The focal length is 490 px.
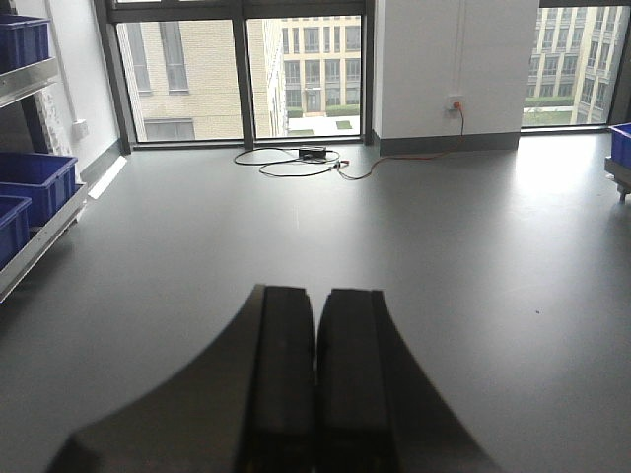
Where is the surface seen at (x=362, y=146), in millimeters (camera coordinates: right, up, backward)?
(391, 471, -3376)

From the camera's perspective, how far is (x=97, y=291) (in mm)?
1829

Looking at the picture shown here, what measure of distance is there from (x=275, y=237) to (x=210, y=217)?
0.422m

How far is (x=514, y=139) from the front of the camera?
10.290 feet

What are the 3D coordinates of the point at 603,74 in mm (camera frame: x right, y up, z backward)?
(2020, 948, -3320)

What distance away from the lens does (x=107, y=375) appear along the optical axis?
141.0 cm

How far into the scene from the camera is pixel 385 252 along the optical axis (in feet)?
6.603

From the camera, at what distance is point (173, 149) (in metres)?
3.526

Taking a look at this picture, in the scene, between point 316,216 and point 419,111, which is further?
point 419,111

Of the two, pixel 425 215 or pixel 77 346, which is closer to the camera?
pixel 77 346

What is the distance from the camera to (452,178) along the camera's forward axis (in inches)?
107.84

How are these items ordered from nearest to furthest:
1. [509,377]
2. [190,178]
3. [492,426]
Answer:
[492,426] < [509,377] < [190,178]

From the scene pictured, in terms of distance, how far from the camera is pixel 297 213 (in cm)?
240.8

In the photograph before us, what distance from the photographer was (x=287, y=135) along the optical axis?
3479 mm

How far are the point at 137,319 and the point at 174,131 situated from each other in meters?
2.092

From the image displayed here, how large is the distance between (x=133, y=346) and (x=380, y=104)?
2.189 metres

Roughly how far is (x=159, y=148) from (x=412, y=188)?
190.0 centimetres

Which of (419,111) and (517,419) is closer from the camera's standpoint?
(517,419)

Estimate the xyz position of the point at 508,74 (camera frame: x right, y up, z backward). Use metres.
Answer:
(1.234, 0.854, -2.989)

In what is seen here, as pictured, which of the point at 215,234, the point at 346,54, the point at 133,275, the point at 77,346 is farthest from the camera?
the point at 346,54

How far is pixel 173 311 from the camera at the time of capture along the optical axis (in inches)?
66.48

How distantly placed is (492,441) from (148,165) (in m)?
2.699

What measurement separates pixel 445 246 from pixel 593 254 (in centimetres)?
55.5
